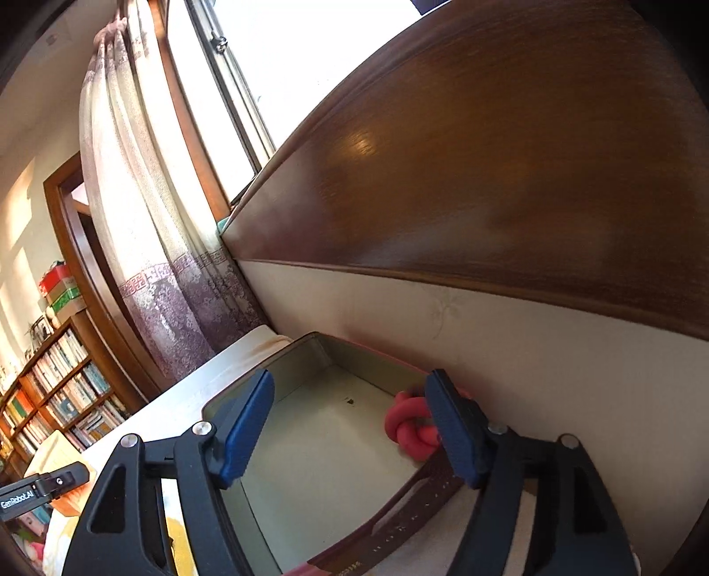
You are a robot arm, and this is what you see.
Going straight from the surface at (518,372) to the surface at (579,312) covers 6.1 cm.
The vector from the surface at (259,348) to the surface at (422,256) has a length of 44.3 cm.
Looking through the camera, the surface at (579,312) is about 8.1 cm away.
